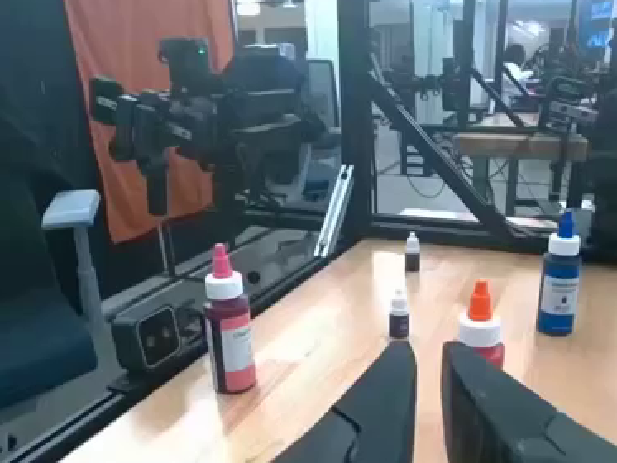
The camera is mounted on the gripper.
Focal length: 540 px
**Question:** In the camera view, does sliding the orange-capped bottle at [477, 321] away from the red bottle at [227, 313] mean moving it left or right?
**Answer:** right

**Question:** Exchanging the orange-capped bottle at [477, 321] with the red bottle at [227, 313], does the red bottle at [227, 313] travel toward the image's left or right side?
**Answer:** right

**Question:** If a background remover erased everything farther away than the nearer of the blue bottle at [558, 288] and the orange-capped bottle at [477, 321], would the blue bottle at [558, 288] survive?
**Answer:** no

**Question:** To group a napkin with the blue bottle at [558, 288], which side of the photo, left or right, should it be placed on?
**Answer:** right

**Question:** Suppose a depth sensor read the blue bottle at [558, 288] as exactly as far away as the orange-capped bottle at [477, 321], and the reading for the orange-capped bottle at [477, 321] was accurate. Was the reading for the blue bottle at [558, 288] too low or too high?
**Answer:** too low

